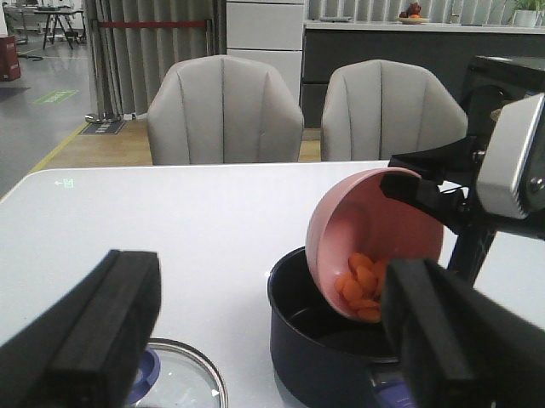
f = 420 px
Out of the spot at pixel (263, 314) and the spot at pixel (452, 174), which is closer in?
A) the spot at pixel (452, 174) B) the spot at pixel (263, 314)
-> A
Depth reading at the spot at pixel (101, 192)?
A) 47.6 in B) 30.4 in
-> B
Which one is deeper in the image, the spot at pixel (382, 125) or the spot at pixel (409, 160)?
A) the spot at pixel (409, 160) B) the spot at pixel (382, 125)
-> B
Tell me the distance between the camera and the spot at pixel (508, 65).
A) 38.4 in B) 162.8 in C) 79.1 in
-> C
Give the depth of the spot at pixel (398, 253) relative to the camera.
A) 24.5 in B) 9.8 in C) 38.7 in D) 15.5 in
-> D
Can you measure the spot at pixel (398, 253) to the spot at pixel (508, 65)?
A) 56.2 in B) 79.0 in C) 40.0 in D) 28.5 in
-> B
